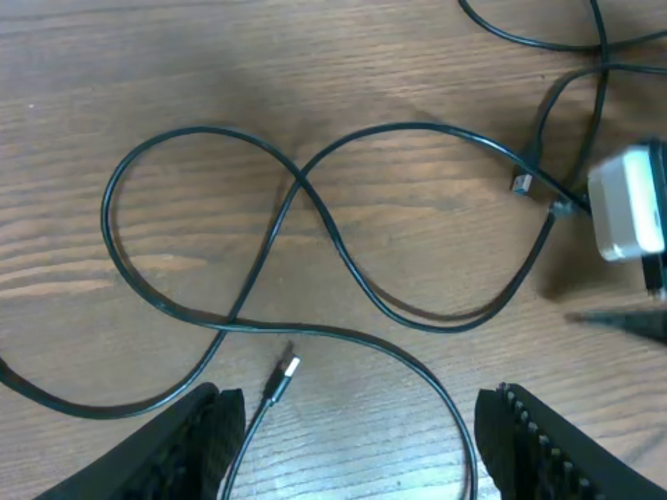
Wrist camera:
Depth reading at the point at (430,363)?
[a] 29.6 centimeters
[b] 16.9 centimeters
a
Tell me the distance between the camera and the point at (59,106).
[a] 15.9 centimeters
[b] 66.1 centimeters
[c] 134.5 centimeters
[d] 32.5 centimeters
d
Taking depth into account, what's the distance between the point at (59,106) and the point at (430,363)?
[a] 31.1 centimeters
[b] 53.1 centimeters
a
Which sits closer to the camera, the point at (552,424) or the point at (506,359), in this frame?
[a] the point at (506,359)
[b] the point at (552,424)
b
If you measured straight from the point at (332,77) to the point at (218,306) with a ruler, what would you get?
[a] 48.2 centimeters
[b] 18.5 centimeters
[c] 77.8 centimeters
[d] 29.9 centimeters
b
